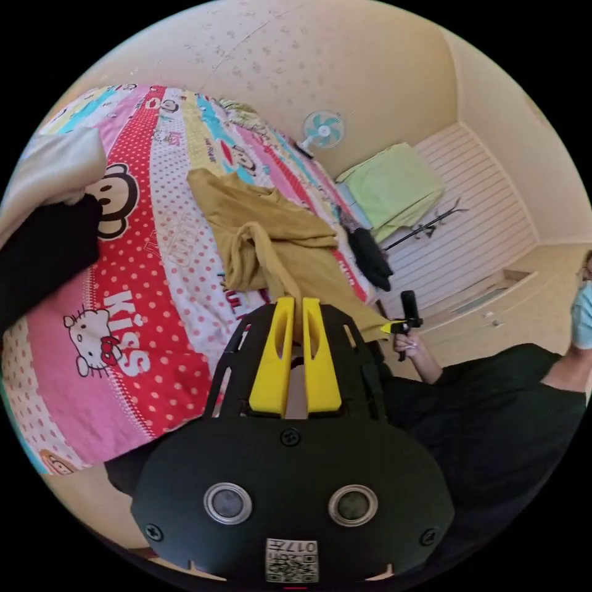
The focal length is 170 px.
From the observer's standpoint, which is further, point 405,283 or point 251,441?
point 405,283

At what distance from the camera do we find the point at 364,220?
81.27 inches

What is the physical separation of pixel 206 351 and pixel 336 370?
18.8 centimetres

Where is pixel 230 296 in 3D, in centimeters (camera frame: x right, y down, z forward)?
(-10.6, -0.7, 25.8)

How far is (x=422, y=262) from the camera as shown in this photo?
7.238 feet

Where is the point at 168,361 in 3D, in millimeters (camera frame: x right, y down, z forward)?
(-142, 64, 151)

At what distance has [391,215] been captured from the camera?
190.6 cm

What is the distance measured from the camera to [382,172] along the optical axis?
1.80 metres

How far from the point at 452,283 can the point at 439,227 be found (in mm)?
870

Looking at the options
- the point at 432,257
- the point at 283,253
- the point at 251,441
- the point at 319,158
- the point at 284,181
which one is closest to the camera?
the point at 251,441

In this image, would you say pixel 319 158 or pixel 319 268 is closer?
pixel 319 268

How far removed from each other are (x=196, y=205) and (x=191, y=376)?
12.19 inches

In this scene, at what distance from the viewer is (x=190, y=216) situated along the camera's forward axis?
0.26 metres

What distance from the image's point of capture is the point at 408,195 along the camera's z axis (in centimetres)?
174.5

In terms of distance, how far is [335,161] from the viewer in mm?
1790

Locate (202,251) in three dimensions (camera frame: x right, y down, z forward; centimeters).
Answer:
(-16.0, -8.2, 25.8)

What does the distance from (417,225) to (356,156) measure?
1265mm

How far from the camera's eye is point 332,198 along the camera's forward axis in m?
1.05

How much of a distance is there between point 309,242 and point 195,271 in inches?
14.41

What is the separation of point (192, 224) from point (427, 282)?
2945 millimetres

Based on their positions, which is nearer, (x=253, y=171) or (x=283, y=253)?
(x=283, y=253)

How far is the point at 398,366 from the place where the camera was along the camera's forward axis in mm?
1286

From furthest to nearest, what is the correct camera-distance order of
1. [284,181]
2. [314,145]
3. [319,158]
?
[319,158]
[314,145]
[284,181]
